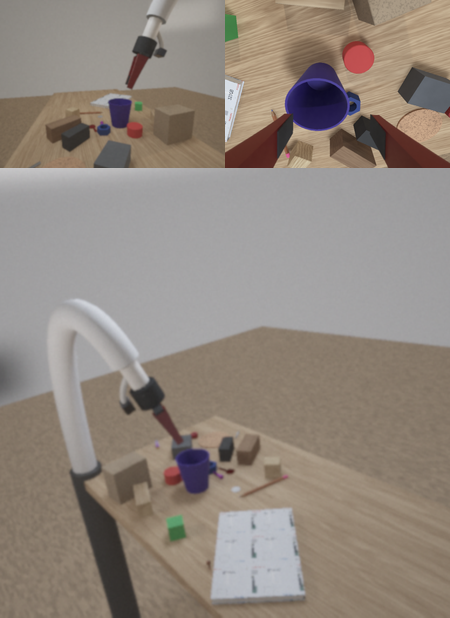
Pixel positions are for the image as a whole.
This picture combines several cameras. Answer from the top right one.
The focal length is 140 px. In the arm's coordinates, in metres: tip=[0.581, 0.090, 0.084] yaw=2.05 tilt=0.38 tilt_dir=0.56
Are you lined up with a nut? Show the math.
Nut: at (353, 106)
Where the gripper would land: (330, 71)
Error right in the picture ~ 0.048 m
Error up in the picture ~ -0.088 m
Picture right, in the arm's axes = (cos(yaw), sin(yaw)) = (cos(2.05), sin(2.05)) = (-0.461, 0.887)
Picture up, in the arm's axes = (-sin(yaw), cos(yaw)) = (-0.887, -0.461)
Move = error right * picture right + error up * picture up = 0.048 * (-0.461, 0.887) + (-0.088) * (-0.887, -0.461) = (0.056, 0.083) m
Target = tip + move = (0.581, 0.090) + (0.056, 0.083) = (0.637, 0.173) m
Length of the move = sqrt(0.056**2 + 0.083**2) = 0.100 m
Lined up (within 0.02 m)? 0.100 >= 0.02, so no
